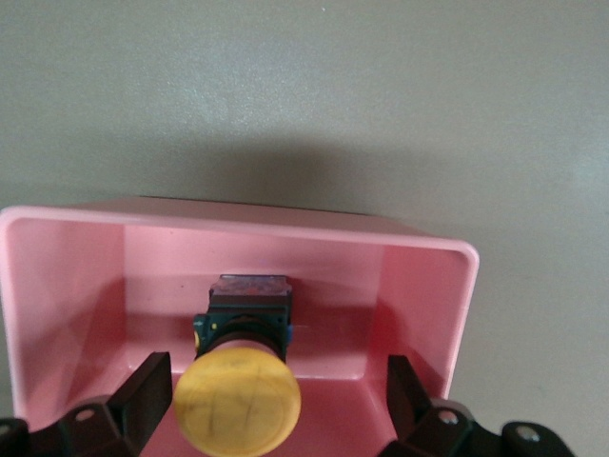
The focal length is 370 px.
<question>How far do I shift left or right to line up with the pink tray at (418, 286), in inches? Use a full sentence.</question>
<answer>Taken left-right from the claw, the pink tray at (418, 286) is located 2.2 inches to the right.</answer>
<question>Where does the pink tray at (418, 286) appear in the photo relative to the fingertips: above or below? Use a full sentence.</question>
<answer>The pink tray at (418, 286) appears above the fingertips in the photo.</answer>
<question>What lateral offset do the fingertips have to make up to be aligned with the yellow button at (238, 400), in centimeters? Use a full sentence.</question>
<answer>Laterally, the yellow button at (238, 400) lies away from the gripper tips by 1.0 centimeters to the left.</answer>
